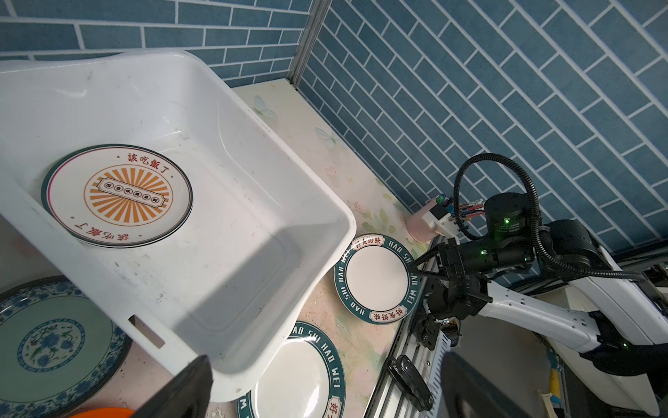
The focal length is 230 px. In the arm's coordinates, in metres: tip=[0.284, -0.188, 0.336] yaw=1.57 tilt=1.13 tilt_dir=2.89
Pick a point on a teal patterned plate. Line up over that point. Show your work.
Teal patterned plate: pixel (50, 343)
Spot straight below the gripper: (236, 386)
Gap right in the picture: about -0.196 m
Gap up in the picture: about 0.044 m
Picture right, in the arm's axes = (cos(yaw), sin(yaw)) = (cos(1.57), sin(1.57)) = (0.001, 1.000)
Picture up, in the arm's axes = (-sin(yaw), cos(yaw)) = (-1.000, 0.001)
Move = gap right * picture right + gap up * picture up = -0.196 * (0.001, 1.000) + 0.044 * (-1.000, 0.001) = (-0.044, -0.196) m
Target = tip + move = (0.284, -0.188) + (-0.044, -0.196) = (0.240, -0.384) m
Distance to move = sqrt((-0.044)^2 + (-0.196)^2) = 0.201 m
Lined up before moving (within 0.02 m)? 0.201 >= 0.02, so no
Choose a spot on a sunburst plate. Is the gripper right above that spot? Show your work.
Sunburst plate: pixel (119, 195)
Spot straight below the gripper: (236, 386)
Gap right in the picture: about -0.200 m
Gap up in the picture: about 0.237 m
Picture right, in the arm's axes = (cos(yaw), sin(yaw)) = (cos(1.57), sin(1.57)) = (0.001, 1.000)
Picture up, in the arm's axes = (-sin(yaw), cos(yaw)) = (-1.000, 0.001)
Move = gap right * picture right + gap up * picture up = -0.200 * (0.001, 1.000) + 0.237 * (-1.000, 0.001) = (-0.237, -0.200) m
Target = tip + move = (0.284, -0.188) + (-0.237, -0.200) = (0.047, -0.388) m
Distance to move = sqrt((-0.237)^2 + (-0.200)^2) = 0.310 m
Lined up (within 0.02 m)? 0.310 >= 0.02, so no
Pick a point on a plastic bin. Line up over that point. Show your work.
Plastic bin: pixel (252, 217)
Spot straight below the gripper: (236, 386)
Gap right in the picture: about 0.003 m
Gap up in the picture: about 0.278 m
Picture right, in the arm's axes = (cos(yaw), sin(yaw)) = (cos(1.57), sin(1.57)) = (0.001, 1.000)
Picture up, in the arm's axes = (-sin(yaw), cos(yaw)) = (-1.000, 0.001)
Move = gap right * picture right + gap up * picture up = 0.003 * (0.001, 1.000) + 0.278 * (-1.000, 0.001) = (-0.278, 0.003) m
Target = tip + move = (0.284, -0.188) + (-0.278, 0.003) = (0.006, -0.185) m
Distance to move = sqrt((-0.278)^2 + 0.003^2) = 0.278 m
Lined up before moving (within 0.02 m)? 0.278 >= 0.02, so no
